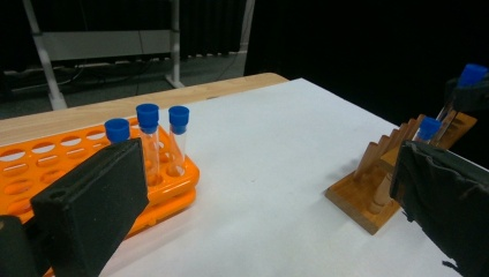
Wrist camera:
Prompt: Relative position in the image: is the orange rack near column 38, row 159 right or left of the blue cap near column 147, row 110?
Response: Left

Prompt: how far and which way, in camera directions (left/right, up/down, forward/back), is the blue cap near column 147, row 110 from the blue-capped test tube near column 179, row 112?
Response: 0.020m left, 0.000m up, 0.014m back

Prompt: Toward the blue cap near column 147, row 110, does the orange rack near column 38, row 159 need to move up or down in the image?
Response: Up

